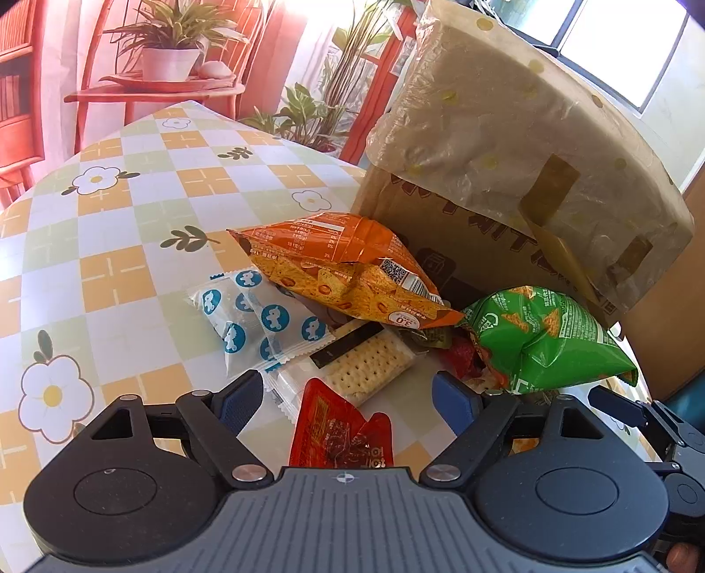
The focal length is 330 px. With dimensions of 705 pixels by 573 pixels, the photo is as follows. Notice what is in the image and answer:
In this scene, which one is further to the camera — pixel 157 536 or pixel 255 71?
pixel 255 71

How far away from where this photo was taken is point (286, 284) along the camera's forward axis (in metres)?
0.198

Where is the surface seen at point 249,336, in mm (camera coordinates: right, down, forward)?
(-54, 22, 180)

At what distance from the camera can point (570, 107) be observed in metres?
0.149

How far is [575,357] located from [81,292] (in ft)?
1.072

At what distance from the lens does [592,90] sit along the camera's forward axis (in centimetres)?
13.7

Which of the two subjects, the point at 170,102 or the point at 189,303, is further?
the point at 170,102

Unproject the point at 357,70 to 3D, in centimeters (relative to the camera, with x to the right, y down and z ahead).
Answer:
(3.4, -67.2, 80.8)

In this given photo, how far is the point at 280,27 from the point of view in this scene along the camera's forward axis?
1.938 ft

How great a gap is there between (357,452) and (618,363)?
0.555 feet

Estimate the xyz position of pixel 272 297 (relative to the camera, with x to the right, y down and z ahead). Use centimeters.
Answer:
(-4.4, 0.0, 19.5)

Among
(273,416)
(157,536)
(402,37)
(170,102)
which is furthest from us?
(402,37)

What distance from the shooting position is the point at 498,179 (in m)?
0.202

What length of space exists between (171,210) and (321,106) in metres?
0.780

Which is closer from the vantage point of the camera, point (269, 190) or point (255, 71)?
point (269, 190)

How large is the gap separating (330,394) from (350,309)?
57 millimetres

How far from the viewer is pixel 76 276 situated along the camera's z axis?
0.594 feet

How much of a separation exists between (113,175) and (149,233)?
0.112 metres

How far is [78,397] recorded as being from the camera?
136 mm

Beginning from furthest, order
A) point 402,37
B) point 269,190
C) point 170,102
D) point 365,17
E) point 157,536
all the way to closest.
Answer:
point 402,37 > point 365,17 > point 170,102 > point 269,190 > point 157,536

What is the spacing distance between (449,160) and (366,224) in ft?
0.260

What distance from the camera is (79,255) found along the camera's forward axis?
0.632ft

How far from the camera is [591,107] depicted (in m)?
0.142
